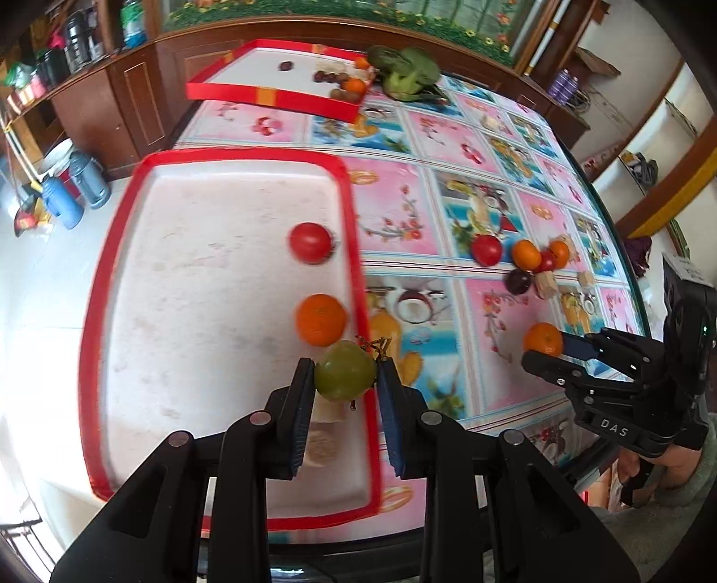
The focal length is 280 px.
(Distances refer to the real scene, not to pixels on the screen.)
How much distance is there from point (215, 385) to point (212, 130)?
0.945 ft

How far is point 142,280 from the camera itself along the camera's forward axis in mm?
179

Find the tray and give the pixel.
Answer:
[103,287]

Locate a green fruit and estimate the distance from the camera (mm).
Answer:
[344, 370], 107 mm

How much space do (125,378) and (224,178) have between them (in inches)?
7.84

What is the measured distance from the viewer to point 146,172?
0.20m

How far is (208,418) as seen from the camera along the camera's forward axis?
0.15 meters

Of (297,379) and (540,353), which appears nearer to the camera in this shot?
(297,379)

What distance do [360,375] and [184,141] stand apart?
12.58 inches

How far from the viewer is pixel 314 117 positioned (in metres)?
0.31

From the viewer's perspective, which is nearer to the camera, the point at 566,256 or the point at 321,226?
the point at 321,226

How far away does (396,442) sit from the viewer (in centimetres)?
7.2

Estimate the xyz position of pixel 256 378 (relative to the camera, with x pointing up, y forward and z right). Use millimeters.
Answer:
(-57, 175, -60)

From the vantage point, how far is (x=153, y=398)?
0.15 meters

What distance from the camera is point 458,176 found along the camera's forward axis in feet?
1.01

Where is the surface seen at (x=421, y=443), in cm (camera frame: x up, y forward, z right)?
(-4.4, 7.0, 2.2)

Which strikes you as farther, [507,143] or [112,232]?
[507,143]

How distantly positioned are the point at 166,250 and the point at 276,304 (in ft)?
0.35

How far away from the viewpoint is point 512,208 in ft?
1.00
